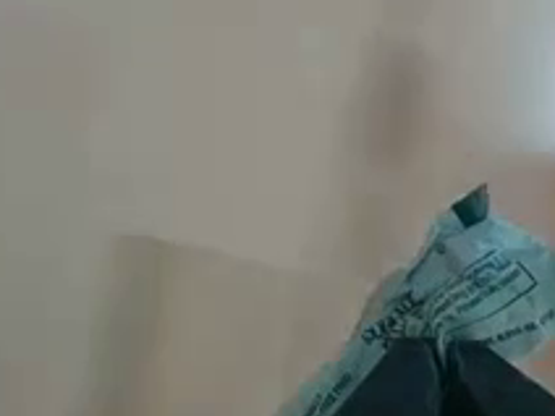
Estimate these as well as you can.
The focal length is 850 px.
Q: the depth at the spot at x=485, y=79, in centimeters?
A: ~21.8 cm
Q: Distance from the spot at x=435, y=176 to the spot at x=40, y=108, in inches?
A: ~3.6 in
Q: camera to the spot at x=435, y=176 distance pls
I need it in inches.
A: ~8.1 in
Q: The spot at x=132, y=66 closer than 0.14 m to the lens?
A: no
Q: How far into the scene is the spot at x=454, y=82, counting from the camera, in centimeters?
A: ~21.3 cm
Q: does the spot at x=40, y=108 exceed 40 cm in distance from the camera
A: no
